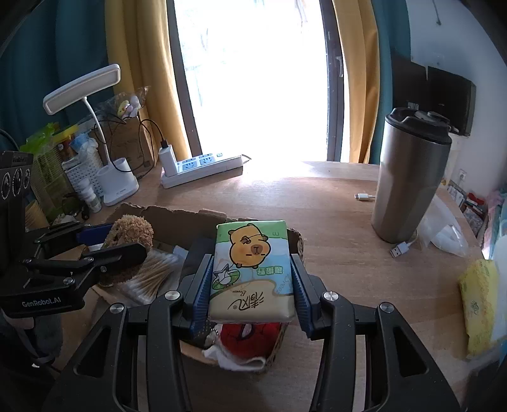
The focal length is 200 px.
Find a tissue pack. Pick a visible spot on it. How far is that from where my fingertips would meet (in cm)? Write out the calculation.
Where the fingertips would meet: at (252, 261), depth ≈ 12.9 cm
Tissue pack: at (252, 269), depth ≈ 10.2 cm
Ahead = object depth − fingertip depth = 10.2 − 12.9 = -2.7 cm
Right of the fingertips ≈ 0.0 cm
Down from the fingertips ≈ -0.3 cm
Distance = √(ahead² + right² + down²) = √((-2.7)² + 0.0² + (-0.3)²) = 2.7 cm
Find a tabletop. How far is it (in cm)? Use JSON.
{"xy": [333, 215], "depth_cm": 27.4}
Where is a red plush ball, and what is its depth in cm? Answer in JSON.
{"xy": [250, 336], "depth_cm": 11.3}
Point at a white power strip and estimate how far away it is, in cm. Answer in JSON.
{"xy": [203, 170], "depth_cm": 41.0}
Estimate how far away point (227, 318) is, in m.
0.09
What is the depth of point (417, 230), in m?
0.21
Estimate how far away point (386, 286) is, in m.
0.17
